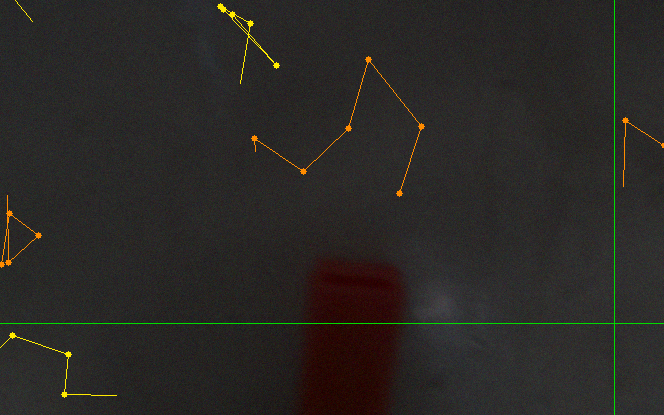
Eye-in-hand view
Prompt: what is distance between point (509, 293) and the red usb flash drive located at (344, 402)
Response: About 1.4 inches.

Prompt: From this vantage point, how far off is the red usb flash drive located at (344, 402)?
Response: About 3.1 inches.

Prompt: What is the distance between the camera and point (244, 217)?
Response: About 3.1 inches.

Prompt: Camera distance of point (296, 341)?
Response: About 3.2 inches.

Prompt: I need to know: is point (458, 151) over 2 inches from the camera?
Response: Yes.

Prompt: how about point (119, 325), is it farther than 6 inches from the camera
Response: No.

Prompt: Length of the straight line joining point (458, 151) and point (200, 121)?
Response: About 1.7 inches.

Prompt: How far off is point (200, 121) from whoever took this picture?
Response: About 3.0 inches.

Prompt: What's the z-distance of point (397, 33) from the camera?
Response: About 3.0 inches.

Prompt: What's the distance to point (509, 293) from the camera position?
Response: About 3.3 inches.

